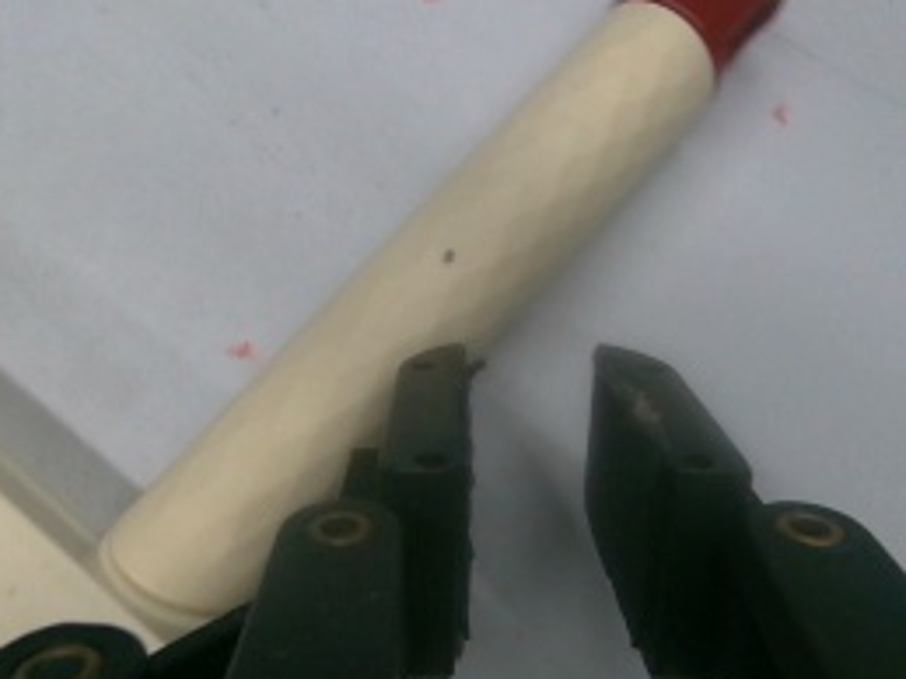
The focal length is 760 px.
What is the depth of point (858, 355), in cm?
13.2
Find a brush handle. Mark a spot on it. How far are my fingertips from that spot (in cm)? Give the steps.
Where the fingertips would meet: pixel (527, 432), depth ≈ 11.2 cm
Brush handle: pixel (463, 299), depth ≈ 11.3 cm
Ahead = object depth - fingertip depth = 11.3 - 11.2 = 0.1 cm
Right of the fingertips ≈ -0.9 cm
Down from the fingertips ≈ -2.0 cm
Straight-line distance = √(ahead² + right² + down²) = √(0.1² + (-0.9)² + (-2.0)²) = 2.2 cm
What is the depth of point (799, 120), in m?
0.147
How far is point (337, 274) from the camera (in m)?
0.128
